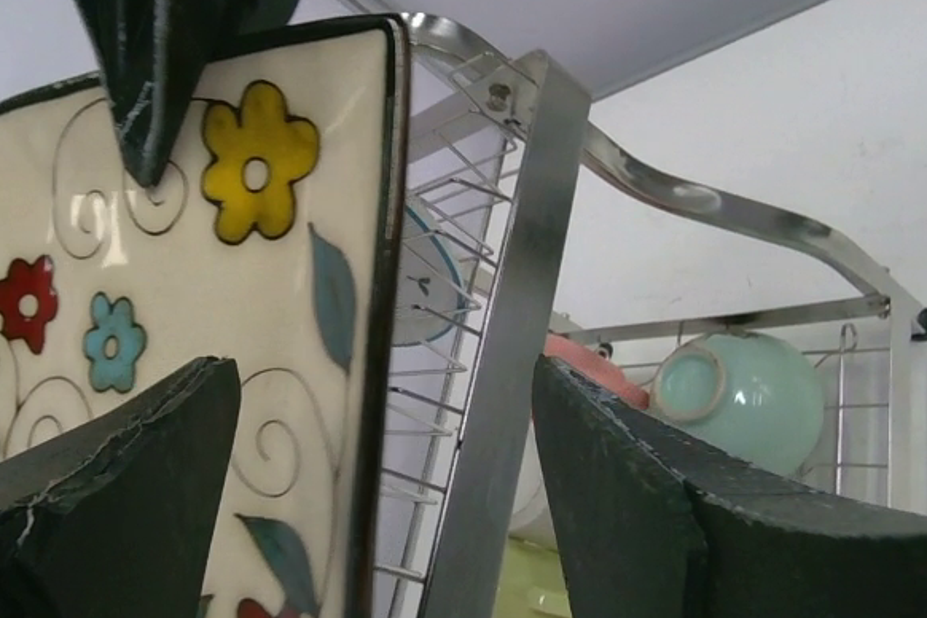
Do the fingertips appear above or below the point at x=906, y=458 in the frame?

above

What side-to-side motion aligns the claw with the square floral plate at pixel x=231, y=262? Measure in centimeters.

4.6 to the left

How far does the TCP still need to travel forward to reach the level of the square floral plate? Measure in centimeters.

5.7

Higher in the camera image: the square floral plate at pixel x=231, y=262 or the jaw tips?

the square floral plate at pixel x=231, y=262

